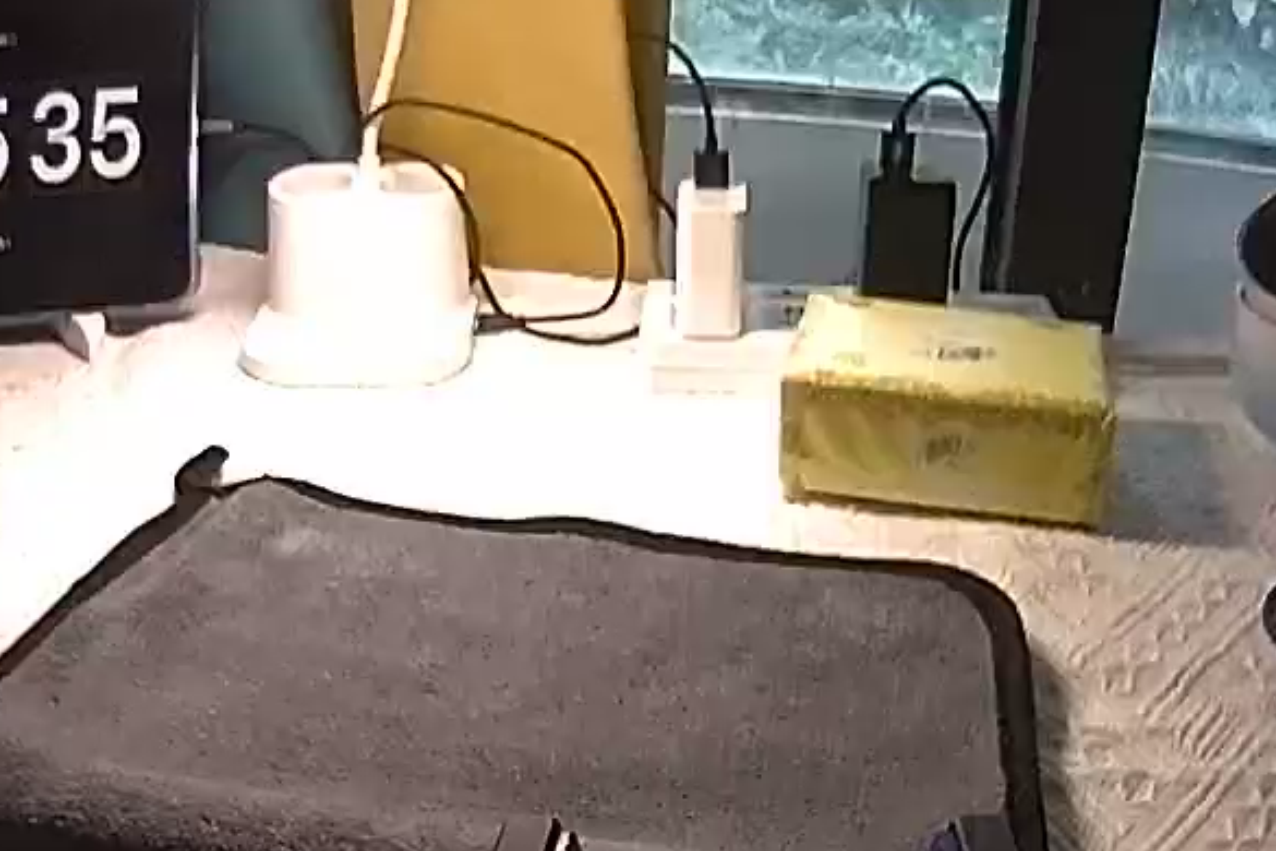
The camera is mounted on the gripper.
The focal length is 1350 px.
<question>Which way must the towel at 304,703 move to reach the yellow tissue pack, left or right?
(A) right (B) left</question>
<answer>(A)</answer>
<question>Against the towel at 304,703, is the yellow tissue pack down or up in the picture?
(A) down (B) up</question>
<answer>(B)</answer>
